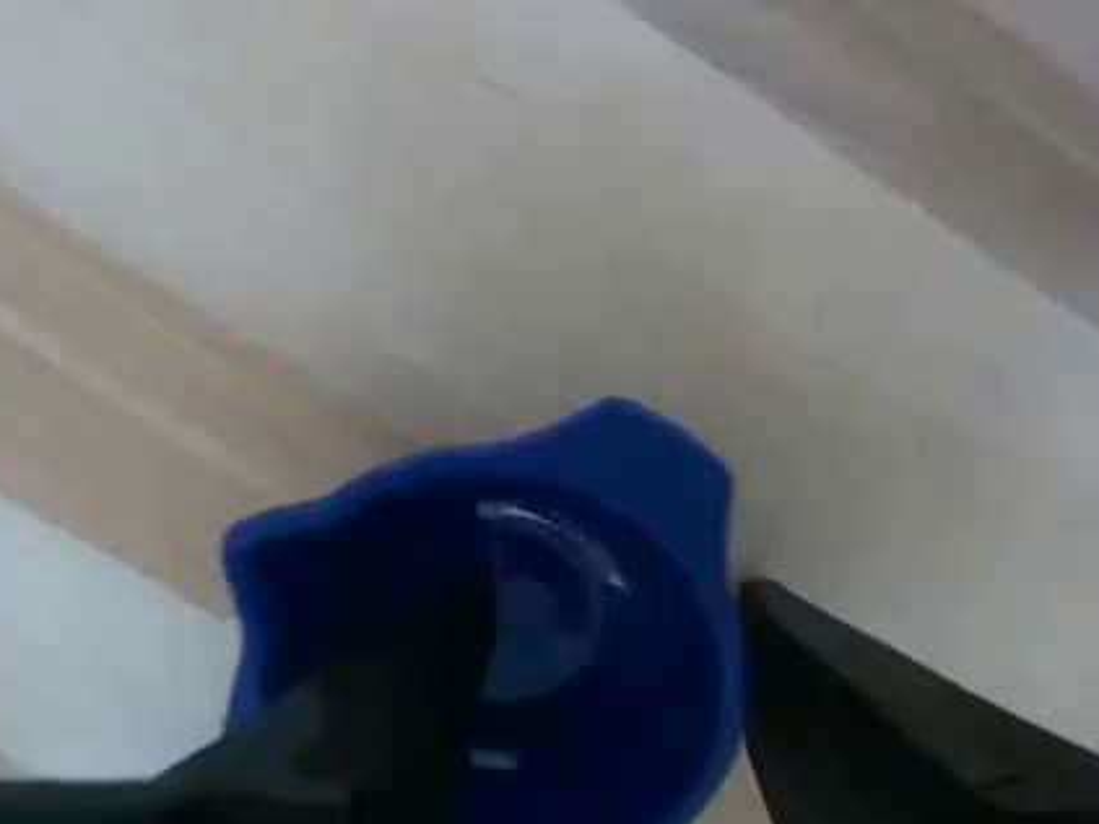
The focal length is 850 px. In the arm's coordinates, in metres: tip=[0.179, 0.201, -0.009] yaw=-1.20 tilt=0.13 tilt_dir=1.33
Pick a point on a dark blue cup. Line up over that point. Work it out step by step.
Dark blue cup: at (570, 648)
Going straight down, the gripper lands at: (608, 615)
Offset right in the image ≈ -0.005 m
Offset up in the image ≈ -0.004 m
Image right, in the arm's axes = (cos(yaw), sin(yaw)) = (cos(-1.20), sin(-1.20)) = (0.362, -0.932)
Image up, in the arm's axes = (-sin(yaw), cos(yaw)) = (0.932, 0.362)
Move = offset right × image right + offset up × image up = -0.005 × (0.362, -0.932) + (-0.004) × (0.932, 0.362) = (-0.006, 0.003) m
Goal = tip + move = (0.179, 0.201) + (-0.006, 0.003) = (0.173, 0.204) m
Distance to move = √((-0.006)² + 0.003²) = 0.007 m
Lined up to begin with (within 0.02 m)? 0.007 < 0.02, so yes
